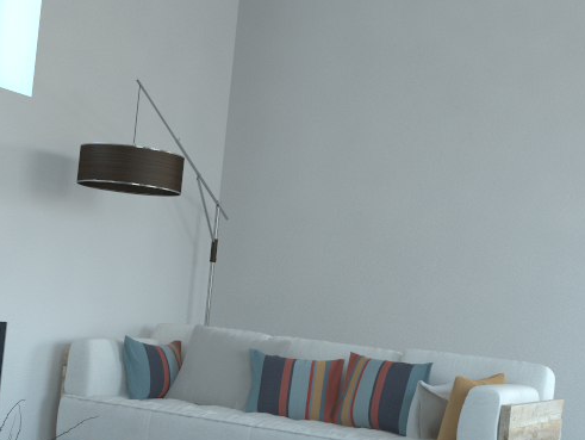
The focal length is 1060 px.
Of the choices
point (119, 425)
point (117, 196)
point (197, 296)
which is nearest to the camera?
point (119, 425)

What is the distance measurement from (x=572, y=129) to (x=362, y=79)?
4.29ft

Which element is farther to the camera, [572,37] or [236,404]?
[572,37]

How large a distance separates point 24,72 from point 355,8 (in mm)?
2230

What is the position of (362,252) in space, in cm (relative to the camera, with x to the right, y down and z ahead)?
(41, 19, 615)

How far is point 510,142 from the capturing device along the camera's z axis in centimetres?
580

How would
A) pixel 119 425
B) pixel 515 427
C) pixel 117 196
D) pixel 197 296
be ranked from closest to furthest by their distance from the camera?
1. pixel 515 427
2. pixel 119 425
3. pixel 117 196
4. pixel 197 296

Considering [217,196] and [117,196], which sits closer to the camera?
[117,196]

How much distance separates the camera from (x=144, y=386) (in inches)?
199

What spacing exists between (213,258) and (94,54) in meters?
1.34

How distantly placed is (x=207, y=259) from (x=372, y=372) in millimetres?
1734

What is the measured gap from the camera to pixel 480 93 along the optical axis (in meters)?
5.92

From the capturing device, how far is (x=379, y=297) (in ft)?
19.9

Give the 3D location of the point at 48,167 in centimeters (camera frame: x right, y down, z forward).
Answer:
(-113, -24, 499)

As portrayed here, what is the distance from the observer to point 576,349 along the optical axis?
548 centimetres

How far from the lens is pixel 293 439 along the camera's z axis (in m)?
4.32

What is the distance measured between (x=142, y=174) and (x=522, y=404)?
190 centimetres

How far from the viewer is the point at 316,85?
6.43 m

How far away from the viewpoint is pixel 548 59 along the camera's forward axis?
5749 millimetres

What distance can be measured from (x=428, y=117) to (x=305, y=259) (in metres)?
1.11

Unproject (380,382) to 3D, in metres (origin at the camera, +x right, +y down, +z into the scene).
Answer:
(0.40, 0.73, 4.70)

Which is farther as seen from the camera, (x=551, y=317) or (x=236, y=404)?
(x=551, y=317)

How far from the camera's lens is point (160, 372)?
5.15 m
